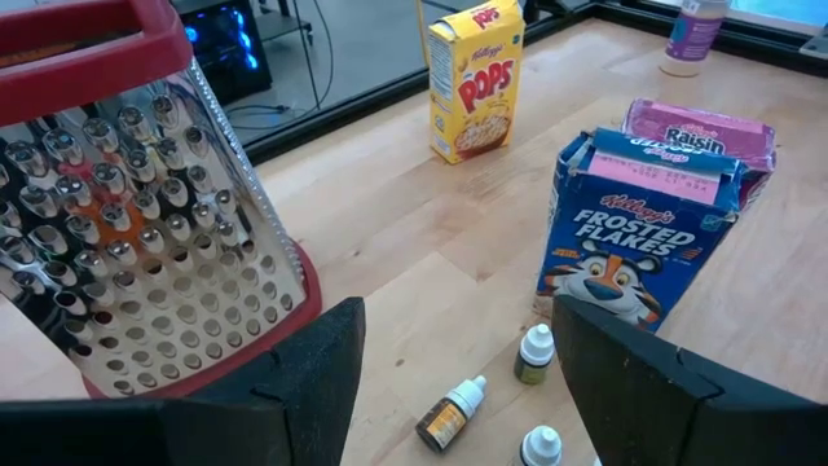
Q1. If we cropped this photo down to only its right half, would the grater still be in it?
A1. no

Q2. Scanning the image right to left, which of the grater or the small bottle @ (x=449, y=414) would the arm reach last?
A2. the grater

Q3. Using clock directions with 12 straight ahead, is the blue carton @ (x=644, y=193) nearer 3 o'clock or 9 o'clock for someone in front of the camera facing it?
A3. 9 o'clock

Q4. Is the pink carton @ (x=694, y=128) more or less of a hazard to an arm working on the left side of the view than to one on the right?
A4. less

